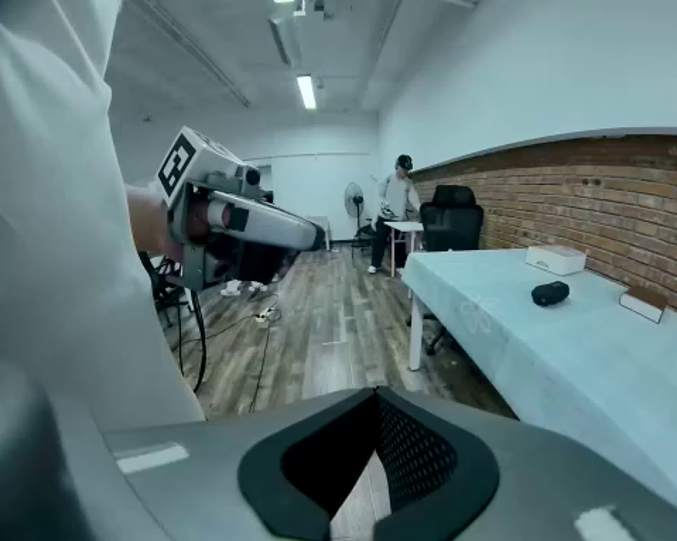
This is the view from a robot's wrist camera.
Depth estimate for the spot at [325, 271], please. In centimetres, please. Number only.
333.7

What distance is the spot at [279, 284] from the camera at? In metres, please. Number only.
2.959

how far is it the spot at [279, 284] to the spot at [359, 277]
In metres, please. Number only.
1.114

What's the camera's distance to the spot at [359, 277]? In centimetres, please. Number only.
296.6

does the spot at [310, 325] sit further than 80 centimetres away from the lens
yep

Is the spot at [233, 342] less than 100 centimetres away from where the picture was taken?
nope

